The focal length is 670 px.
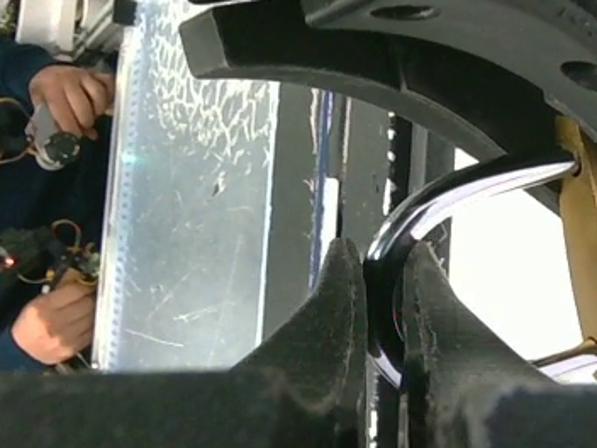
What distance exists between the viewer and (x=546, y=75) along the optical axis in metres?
0.098

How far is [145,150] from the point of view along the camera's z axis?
0.687 m

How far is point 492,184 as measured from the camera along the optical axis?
0.421 ft

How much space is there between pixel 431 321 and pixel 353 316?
0.47 inches

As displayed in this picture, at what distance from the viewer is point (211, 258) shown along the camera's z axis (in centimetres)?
50.4

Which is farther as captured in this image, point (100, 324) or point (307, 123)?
point (100, 324)

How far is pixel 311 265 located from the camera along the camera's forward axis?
14.16 inches

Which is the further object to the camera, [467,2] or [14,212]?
[14,212]

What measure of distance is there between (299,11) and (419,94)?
0.088 ft

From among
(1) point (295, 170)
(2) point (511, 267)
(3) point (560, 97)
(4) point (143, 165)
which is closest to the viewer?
(3) point (560, 97)

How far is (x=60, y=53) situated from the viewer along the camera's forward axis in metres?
0.963

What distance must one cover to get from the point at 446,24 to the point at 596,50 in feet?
0.079

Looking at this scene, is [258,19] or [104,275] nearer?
[258,19]

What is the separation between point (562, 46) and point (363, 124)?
234 millimetres

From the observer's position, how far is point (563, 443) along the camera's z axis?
31 mm

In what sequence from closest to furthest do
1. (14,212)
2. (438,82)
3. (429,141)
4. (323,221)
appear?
(438,82) → (429,141) → (323,221) → (14,212)

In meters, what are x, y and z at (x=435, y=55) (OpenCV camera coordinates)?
(0.026, -0.032, 0.121)

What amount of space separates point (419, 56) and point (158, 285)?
20.75 inches

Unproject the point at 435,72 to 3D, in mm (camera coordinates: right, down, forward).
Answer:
(26, -29, 121)

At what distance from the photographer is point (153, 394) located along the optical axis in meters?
0.036

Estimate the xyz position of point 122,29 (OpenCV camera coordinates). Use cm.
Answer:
(-20.1, -22.6, 79.2)

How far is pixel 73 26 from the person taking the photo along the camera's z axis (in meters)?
0.959
